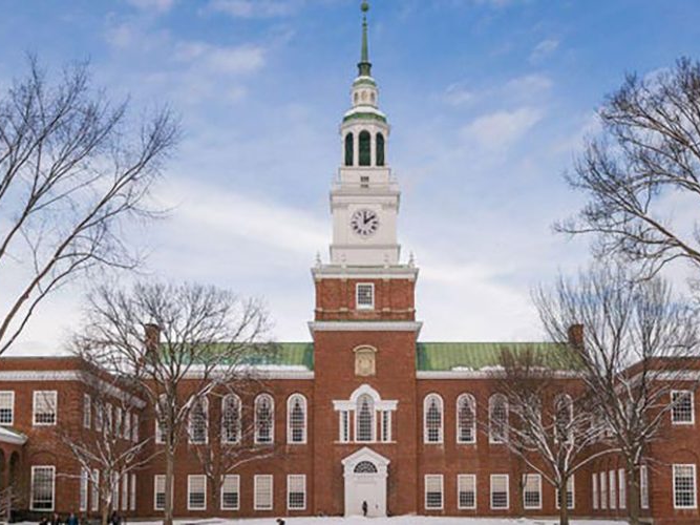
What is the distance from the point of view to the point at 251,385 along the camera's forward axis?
227 feet

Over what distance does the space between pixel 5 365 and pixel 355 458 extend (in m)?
19.7

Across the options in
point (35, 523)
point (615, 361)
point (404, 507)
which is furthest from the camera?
point (404, 507)

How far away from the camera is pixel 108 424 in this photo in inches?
2212

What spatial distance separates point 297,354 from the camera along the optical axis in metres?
74.6

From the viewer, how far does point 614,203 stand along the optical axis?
2429 centimetres

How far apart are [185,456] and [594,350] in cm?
3286

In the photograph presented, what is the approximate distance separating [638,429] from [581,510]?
25.3 m

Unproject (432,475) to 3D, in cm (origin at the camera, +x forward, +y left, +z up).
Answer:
(6934, -482, -1237)

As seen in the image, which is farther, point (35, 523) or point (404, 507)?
point (404, 507)

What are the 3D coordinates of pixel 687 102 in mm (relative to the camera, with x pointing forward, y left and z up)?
(23027, -6565, 3110)

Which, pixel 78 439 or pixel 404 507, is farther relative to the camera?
pixel 404 507

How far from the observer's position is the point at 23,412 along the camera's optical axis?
61.7 m

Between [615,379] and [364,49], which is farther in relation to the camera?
[364,49]

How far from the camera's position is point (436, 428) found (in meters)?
70.0

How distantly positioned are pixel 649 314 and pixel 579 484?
27996mm

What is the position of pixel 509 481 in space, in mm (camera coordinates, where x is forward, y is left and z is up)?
(69535, -9323, -12790)

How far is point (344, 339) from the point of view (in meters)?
68.5

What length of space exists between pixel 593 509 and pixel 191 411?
79.1 feet

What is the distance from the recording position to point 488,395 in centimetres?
6925

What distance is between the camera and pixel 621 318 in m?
44.0

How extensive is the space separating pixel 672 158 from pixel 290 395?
161ft

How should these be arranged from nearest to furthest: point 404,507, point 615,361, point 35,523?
point 615,361, point 35,523, point 404,507
